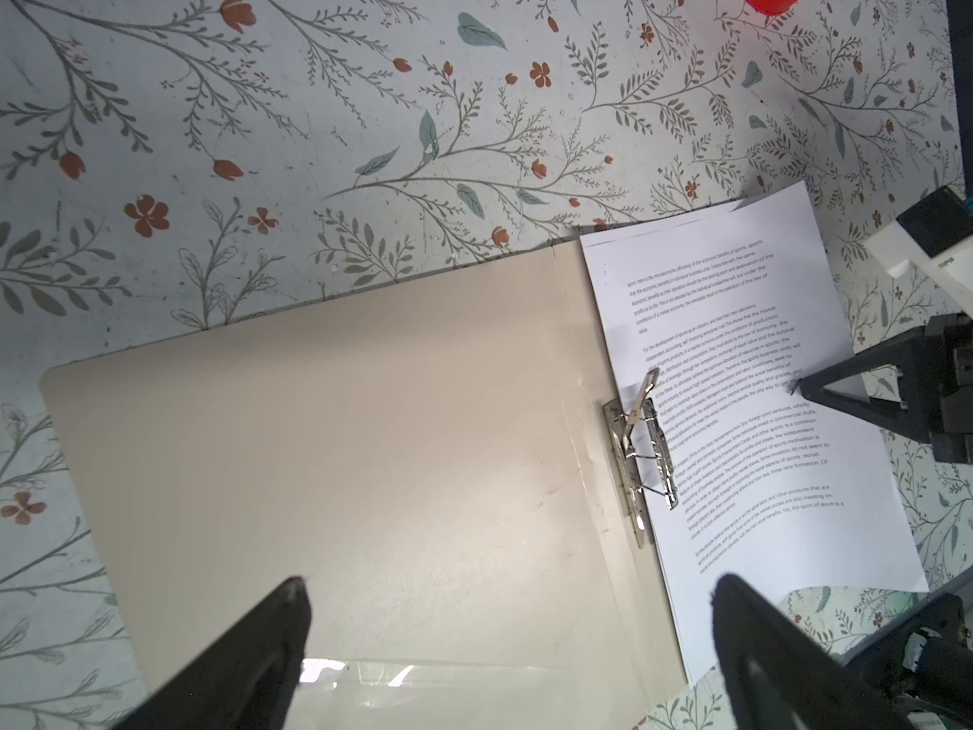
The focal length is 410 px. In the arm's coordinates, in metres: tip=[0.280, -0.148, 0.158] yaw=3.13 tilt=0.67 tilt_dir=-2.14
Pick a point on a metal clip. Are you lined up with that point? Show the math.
Metal clip: at (621, 421)
Going straight down, the gripper lands at: (405, 486)
Error right in the image ≈ 0.141 m
Error up in the image ≈ 0.031 m
Image right, in the arm's axes = (cos(yaw), sin(yaw)) = (cos(3.13), sin(3.13)) = (-1.000, 0.012)
Image up, in the arm's axes = (-sin(yaw), cos(yaw)) = (-0.012, -1.000)
Move = error right * image right + error up * image up = 0.141 * (-1.000, 0.012) + 0.031 * (-0.012, -1.000) = (-0.141, -0.029) m
New position = tip + move = (0.280, -0.148) + (-0.141, -0.029) = (0.139, -0.177) m
Length of the move = sqrt((-0.141)^2 + (-0.029)^2) = 0.144 m
Lined up (within 0.02 m)? 0.144 >= 0.02, so no
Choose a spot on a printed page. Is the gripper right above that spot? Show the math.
Printed page: at (714, 290)
Going straight down, the gripper lands at: (405, 486)
Error right in the image ≈ 0.238 m
Error up in the image ≈ 0.126 m
Image right, in the arm's axes = (cos(yaw), sin(yaw)) = (cos(3.13), sin(3.13)) = (-1.000, 0.012)
Image up, in the arm's axes = (-sin(yaw), cos(yaw)) = (-0.012, -1.000)
Move = error right * image right + error up * image up = 0.238 * (-1.000, 0.012) + 0.126 * (-0.012, -1.000) = (-0.240, -0.123) m
New position = tip + move = (0.280, -0.148) + (-0.240, -0.123) = (0.040, -0.271) m
Length of the move = sqrt((-0.240)^2 + (-0.123)^2) = 0.270 m
Lined up (within 0.02 m)? 0.270 >= 0.02, so no
